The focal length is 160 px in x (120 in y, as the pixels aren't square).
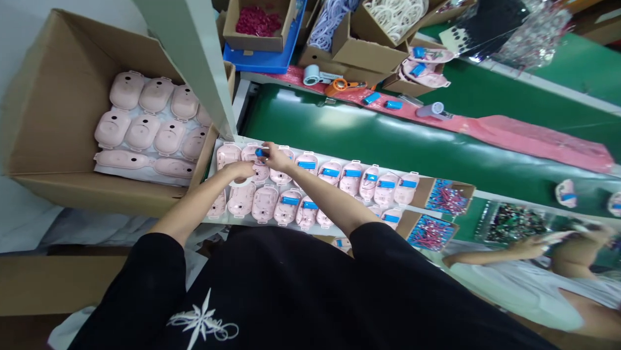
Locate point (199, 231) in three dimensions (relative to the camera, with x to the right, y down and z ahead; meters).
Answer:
(-0.734, 0.514, 0.870)

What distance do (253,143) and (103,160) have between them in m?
0.598

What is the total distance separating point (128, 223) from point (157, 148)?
2.479ft

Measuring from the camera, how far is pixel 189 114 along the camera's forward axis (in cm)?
51.1

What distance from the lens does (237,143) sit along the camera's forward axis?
0.532 m

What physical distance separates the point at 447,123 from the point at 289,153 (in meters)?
0.779

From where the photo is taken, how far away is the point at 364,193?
788 millimetres

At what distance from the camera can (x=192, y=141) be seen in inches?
20.83

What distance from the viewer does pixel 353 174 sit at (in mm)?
746

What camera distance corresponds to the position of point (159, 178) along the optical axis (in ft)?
1.565

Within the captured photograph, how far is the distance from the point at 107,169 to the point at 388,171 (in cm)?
117.3

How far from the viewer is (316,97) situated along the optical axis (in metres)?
0.712

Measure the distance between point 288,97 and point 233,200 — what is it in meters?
0.701

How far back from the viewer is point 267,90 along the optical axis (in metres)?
0.648

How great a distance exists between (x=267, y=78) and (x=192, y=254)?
1.369m

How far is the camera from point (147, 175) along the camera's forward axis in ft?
1.490

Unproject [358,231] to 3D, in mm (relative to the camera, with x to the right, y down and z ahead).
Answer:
(88, 148, 356)

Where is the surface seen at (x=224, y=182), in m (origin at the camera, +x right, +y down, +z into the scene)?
(-0.211, 0.023, 0.342)
